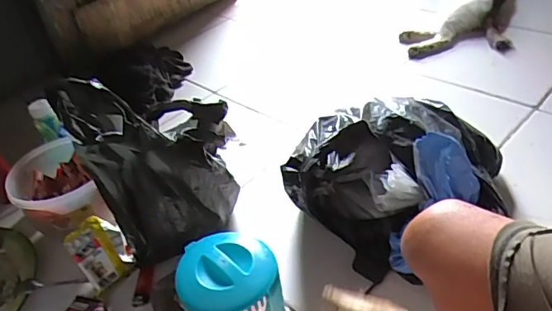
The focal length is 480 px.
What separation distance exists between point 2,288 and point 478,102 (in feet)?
3.09

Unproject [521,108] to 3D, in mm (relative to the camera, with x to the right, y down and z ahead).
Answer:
(495, -94, 973)

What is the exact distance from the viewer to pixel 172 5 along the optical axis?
124.7 centimetres

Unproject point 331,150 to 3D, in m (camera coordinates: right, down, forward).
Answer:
(0.074, -0.007, 0.639)

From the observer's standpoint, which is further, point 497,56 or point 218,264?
point 497,56

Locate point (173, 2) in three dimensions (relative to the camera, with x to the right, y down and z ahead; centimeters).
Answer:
(-26.5, -39.3, 124.3)

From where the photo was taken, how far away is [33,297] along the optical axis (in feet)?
2.35

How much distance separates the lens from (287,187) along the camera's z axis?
68.1 centimetres

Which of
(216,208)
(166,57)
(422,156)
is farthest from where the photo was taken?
(166,57)

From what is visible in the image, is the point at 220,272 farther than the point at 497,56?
No

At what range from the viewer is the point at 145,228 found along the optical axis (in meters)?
0.67

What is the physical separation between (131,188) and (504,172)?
1.939 ft

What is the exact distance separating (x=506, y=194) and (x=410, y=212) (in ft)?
0.57

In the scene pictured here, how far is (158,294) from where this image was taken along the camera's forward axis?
70.7cm

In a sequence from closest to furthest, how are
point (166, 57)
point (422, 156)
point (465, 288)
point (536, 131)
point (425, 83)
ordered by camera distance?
point (465, 288)
point (422, 156)
point (536, 131)
point (425, 83)
point (166, 57)

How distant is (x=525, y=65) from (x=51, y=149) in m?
0.97

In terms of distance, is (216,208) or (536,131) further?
(536,131)

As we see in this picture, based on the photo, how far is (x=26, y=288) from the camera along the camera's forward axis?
2.377 ft

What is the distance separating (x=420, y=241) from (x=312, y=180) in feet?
0.61

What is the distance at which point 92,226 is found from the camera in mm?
713

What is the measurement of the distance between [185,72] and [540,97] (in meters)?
0.77

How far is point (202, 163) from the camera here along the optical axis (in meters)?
0.65

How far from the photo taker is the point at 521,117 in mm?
985
